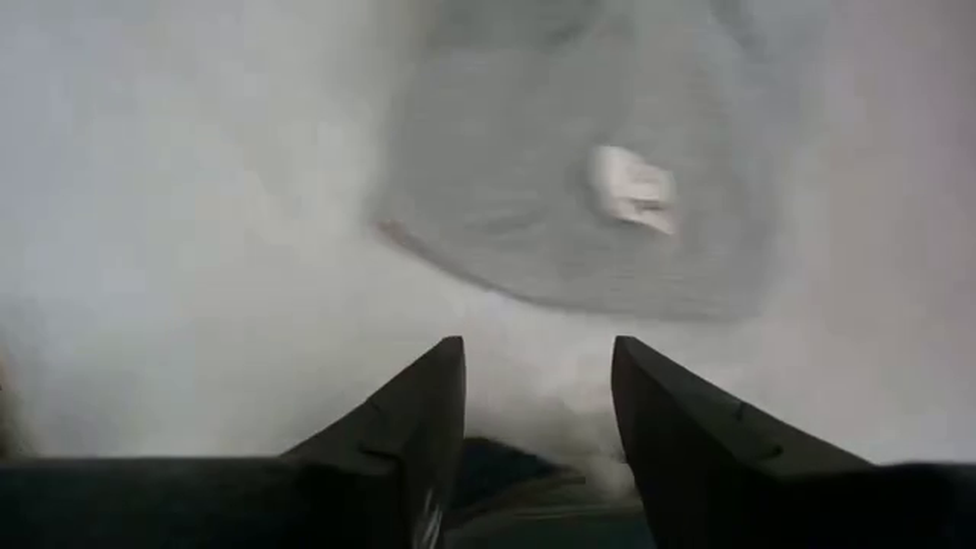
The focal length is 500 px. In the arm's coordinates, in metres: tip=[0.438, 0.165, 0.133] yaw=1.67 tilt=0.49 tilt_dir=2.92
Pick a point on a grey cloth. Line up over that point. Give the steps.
Grey cloth: pixel (554, 78)
Where the gripper would land: (469, 344)
Error right in the picture ≈ 0.042 m
Error up in the picture ≈ 0.132 m
Picture right, in the arm's axes = (cos(yaw), sin(yaw)) = (cos(1.67), sin(1.67)) = (-0.099, 0.995)
Picture up, in the arm's axes = (-sin(yaw), cos(yaw)) = (-0.995, -0.099)
Move = error right * picture right + error up * picture up = 0.042 * (-0.099, 0.995) + 0.132 * (-0.995, -0.099) = (-0.135, 0.029) m
Target = tip + move = (0.438, 0.165) + (-0.135, 0.029) = (0.303, 0.194) m
Length of the move = sqrt((-0.135)^2 + 0.029^2) = 0.138 m
Lined up before moving (within 0.02 m)? 0.138 >= 0.02, so no
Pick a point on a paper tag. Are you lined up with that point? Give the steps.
Paper tag: pixel (632, 183)
Where the gripper would land: (469, 344)
Error right in the picture ≈ 0.084 m
Error up in the picture ≈ 0.081 m
Picture right, in the arm's axes = (cos(yaw), sin(yaw)) = (cos(1.67), sin(1.67)) = (-0.099, 0.995)
Picture up, in the arm's axes = (-sin(yaw), cos(yaw)) = (-0.995, -0.099)
Move = error right * picture right + error up * picture up = 0.084 * (-0.099, 0.995) + 0.081 * (-0.995, -0.099) = (-0.089, 0.076) m
Target = tip + move = (0.438, 0.165) + (-0.089, 0.076) = (0.349, 0.241) m
Length of the move = sqrt((-0.089)^2 + 0.076^2) = 0.117 m
Lined up (within 0.02 m)? 0.117 >= 0.02, so no
